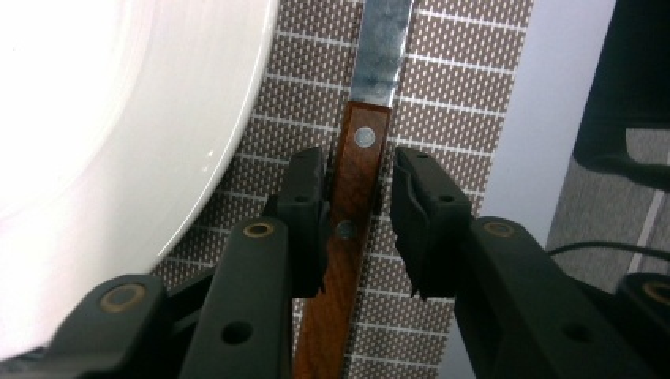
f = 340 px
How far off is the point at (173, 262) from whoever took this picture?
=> It's about 0.119 m away.
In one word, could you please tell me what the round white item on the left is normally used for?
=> Eating
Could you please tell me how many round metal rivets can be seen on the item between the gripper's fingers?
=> There are two rivets visible.
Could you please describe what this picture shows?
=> A black gripper is positioned around the wooden handle of a metal utensil lying on a patterned woven mat beside a white plate.
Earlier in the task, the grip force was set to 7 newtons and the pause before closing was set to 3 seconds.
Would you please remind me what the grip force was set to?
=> The grip force was set to 7 newtons.
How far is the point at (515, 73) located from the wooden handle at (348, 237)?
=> Close to 0.072 m.
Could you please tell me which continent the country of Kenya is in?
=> Kenya is in Africa.
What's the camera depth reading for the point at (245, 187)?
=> 0.112 m, roughly.
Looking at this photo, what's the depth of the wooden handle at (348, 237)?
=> 0.098 m, roughly.
